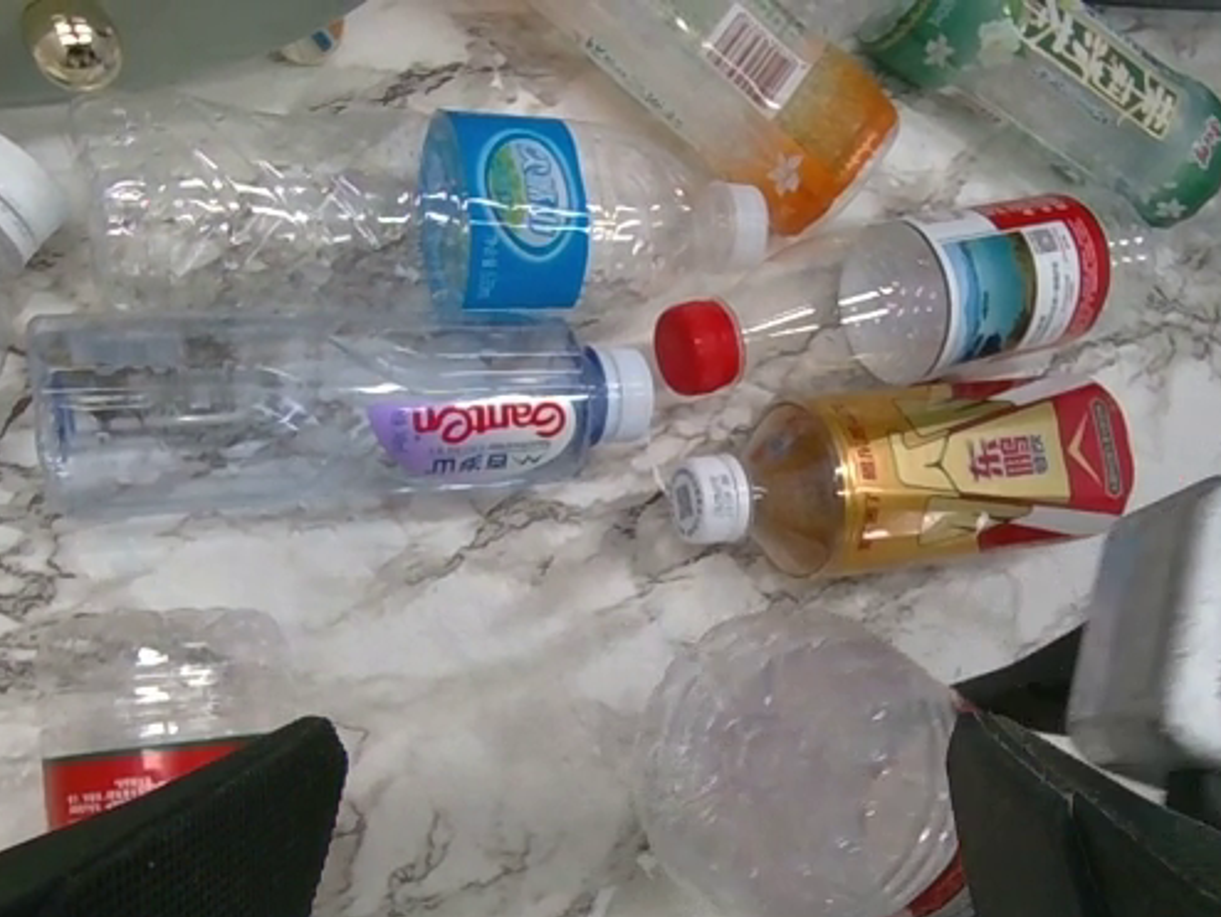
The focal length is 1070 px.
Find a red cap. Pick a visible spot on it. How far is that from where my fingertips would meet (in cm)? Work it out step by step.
Where the fingertips would meet: at (642, 740), depth ≈ 14.9 cm
Red cap: at (695, 327), depth ≈ 36.7 cm
Forward = object depth − fingertip depth = 36.7 − 14.9 = 21.8 cm
Right of the fingertips ≈ 0.8 cm
Down from the fingertips ≈ -11.4 cm
Total distance = √(forward² + right² + down²) = √(21.8² + 0.8² + (-11.4)²) = 24.6 cm
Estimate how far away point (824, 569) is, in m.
0.380
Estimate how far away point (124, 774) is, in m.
0.260
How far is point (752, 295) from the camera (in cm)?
41.5
